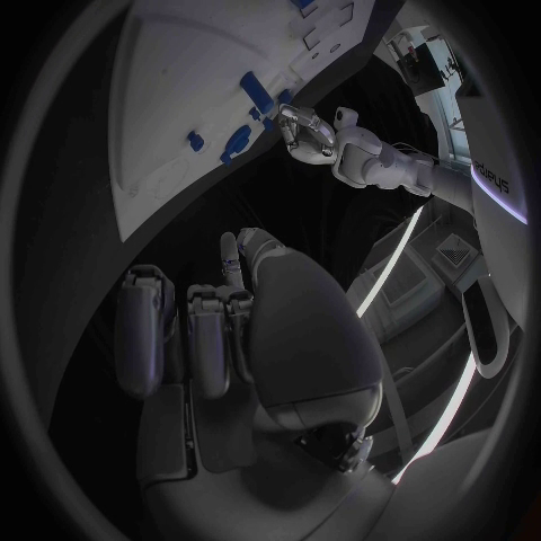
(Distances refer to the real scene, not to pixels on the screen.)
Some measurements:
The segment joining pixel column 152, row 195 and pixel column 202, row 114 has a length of 4.5 inches.
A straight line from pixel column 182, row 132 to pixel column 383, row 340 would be 94.8 inches long.
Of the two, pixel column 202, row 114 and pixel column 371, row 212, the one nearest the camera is pixel column 202, row 114.
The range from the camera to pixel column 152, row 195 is 6.3 inches.
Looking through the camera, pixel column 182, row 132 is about 4.0 inches away.
